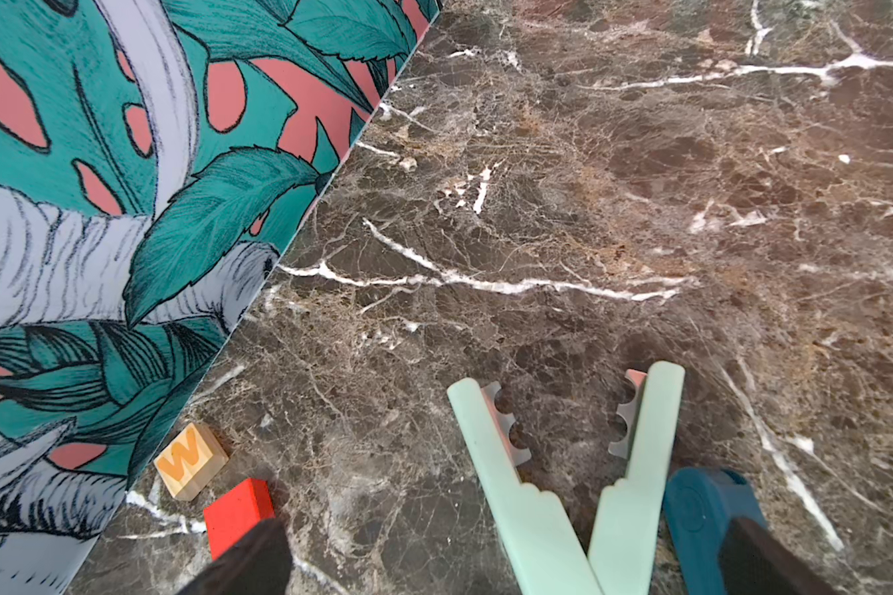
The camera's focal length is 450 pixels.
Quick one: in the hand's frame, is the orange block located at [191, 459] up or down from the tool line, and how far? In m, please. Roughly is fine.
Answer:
The gripper's vertical error to the orange block located at [191, 459], expressed in its own frame, is 0.11 metres down.
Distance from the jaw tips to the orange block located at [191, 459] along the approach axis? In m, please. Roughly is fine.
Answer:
Looks like 0.13 metres.
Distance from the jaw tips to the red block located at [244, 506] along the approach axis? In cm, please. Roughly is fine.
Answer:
Close to 10 centimetres.
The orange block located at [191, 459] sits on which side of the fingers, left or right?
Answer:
I'm going with left.
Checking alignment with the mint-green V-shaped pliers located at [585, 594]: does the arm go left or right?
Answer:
Going by the photo, right.
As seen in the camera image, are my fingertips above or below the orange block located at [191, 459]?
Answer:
The fingertips appear below the orange block located at [191, 459] in the camera image.
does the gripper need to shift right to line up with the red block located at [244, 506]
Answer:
no
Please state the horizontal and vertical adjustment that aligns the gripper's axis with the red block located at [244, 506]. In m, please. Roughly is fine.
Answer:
To line the gripper up with the red block located at [244, 506] in its own frame, it should move 0.14 metres to the left and 0.12 metres down.
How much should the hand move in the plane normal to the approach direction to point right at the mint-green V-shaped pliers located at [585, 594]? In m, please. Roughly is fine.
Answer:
It's 0.03 metres to the right and 0.10 metres down in the gripper's frame.
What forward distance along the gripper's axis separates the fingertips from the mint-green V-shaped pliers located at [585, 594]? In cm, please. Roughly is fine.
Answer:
5 centimetres ahead.
